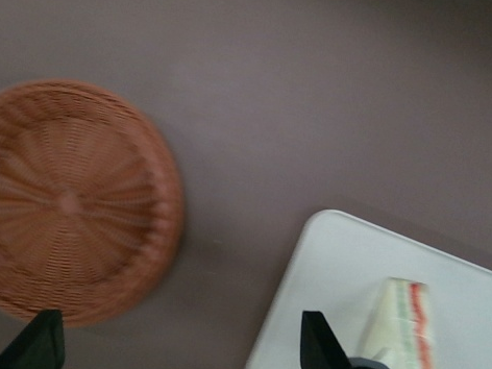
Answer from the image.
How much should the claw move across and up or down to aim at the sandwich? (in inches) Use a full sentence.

To face the sandwich head-on, the hand should translate 9.3 in right and 6.9 in down.

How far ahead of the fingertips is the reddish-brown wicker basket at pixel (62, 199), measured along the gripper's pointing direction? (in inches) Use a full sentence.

The gripper's remaining advance to be level with the reddish-brown wicker basket is 13.9 in.

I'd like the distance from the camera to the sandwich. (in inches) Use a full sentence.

Relative to the camera, the sandwich sits at a depth of 18.8 in.

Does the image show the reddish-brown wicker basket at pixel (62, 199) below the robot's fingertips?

No.

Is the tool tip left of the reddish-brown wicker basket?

no

